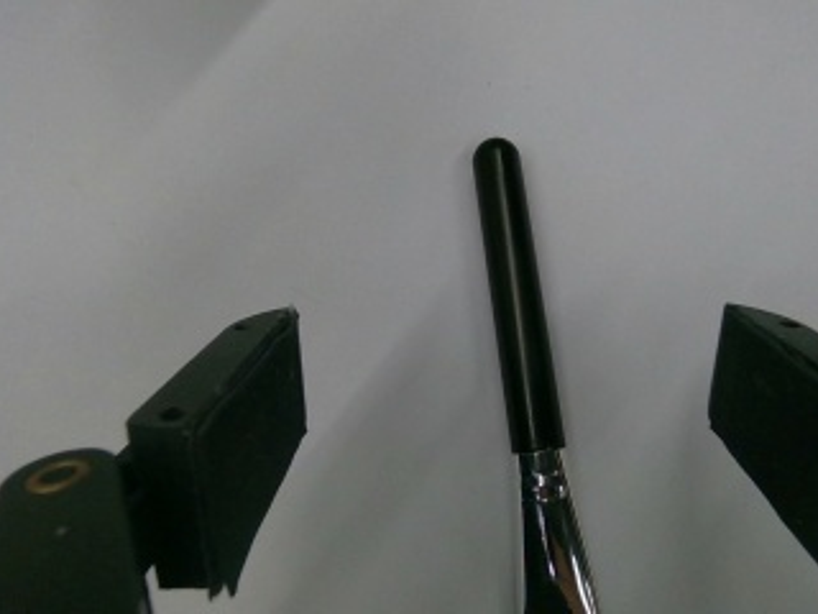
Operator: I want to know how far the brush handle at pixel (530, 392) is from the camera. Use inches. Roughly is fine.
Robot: Somewhere near 5 inches.
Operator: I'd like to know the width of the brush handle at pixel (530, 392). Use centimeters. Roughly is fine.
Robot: Just about 1 centimeter.
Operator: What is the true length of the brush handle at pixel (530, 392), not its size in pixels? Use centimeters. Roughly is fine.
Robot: 7 centimeters, roughly.
